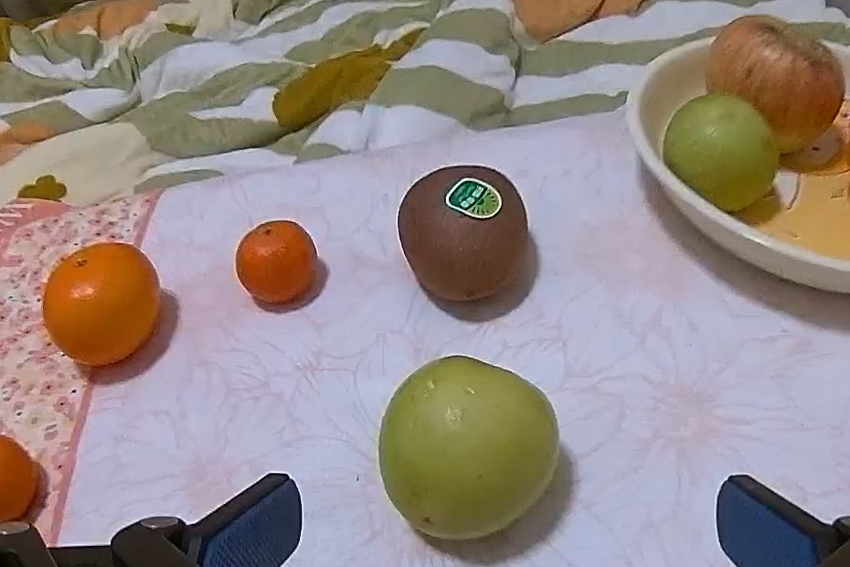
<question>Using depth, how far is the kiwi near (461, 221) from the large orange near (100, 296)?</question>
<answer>15.4 centimeters.</answer>
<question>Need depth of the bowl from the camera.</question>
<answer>33.6 centimeters.</answer>
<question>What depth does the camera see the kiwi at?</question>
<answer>25.8 centimeters.</answer>
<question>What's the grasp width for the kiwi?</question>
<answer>5.1 centimeters.</answer>
